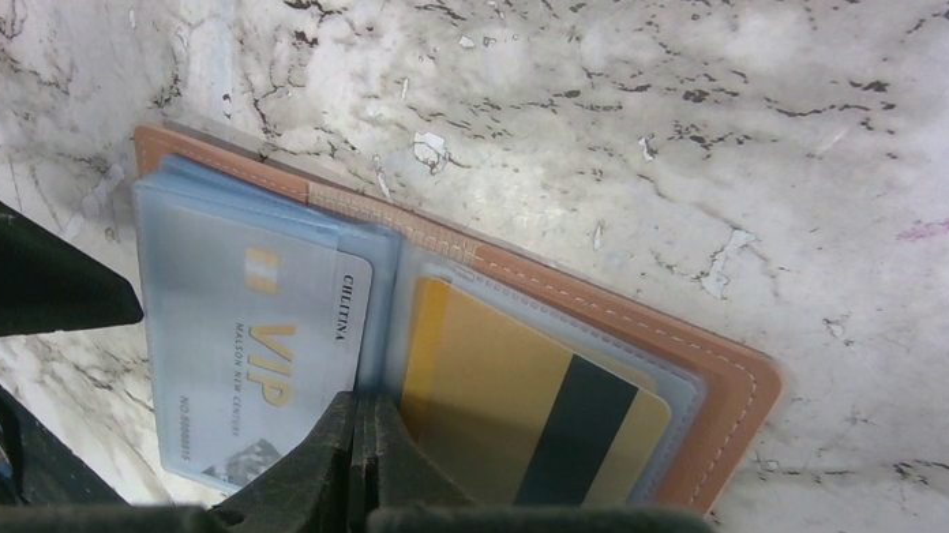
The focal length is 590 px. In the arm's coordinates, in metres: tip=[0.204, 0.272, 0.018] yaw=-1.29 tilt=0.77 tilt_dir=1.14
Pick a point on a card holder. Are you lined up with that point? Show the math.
Card holder: pixel (736, 374)
Spot straight below the gripper: (380, 392)
Error right in the image ≈ 0.077 m
Error up in the image ≈ 0.030 m
Image right, in the arm's axes = (cos(yaw), sin(yaw)) = (cos(-1.29), sin(-1.29)) = (0.277, -0.961)
Image up, in the arm's axes = (-sin(yaw), cos(yaw)) = (0.961, 0.277)
Move = error right * image right + error up * image up = 0.077 * (0.277, -0.961) + 0.030 * (0.961, 0.277) = (0.050, -0.066) m
New position = tip + move = (0.204, 0.272) + (0.050, -0.066) = (0.254, 0.206) m
Length of the move = sqrt(0.050^2 + (-0.066)^2) = 0.083 m
Lined up (within 0.02 m)? 0.083 >= 0.02, so no
